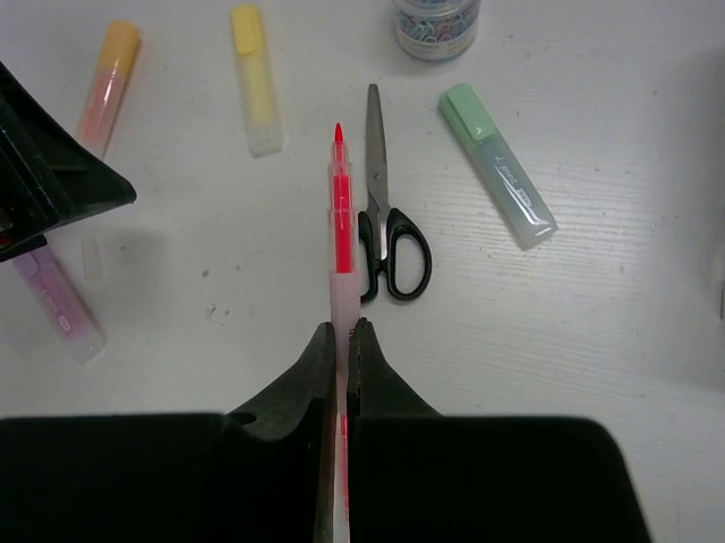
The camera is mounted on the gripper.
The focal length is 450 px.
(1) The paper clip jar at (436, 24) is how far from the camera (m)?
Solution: Approximately 0.278 m.
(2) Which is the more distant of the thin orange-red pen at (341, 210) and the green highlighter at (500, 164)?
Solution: The green highlighter.
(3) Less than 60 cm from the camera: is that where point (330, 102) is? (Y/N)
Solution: Y.
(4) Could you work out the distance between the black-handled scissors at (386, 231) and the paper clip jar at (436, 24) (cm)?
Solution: 13.3 cm or so.
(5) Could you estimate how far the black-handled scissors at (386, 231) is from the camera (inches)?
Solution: 11.5 in, roughly.
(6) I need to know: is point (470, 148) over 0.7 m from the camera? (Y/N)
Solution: N.
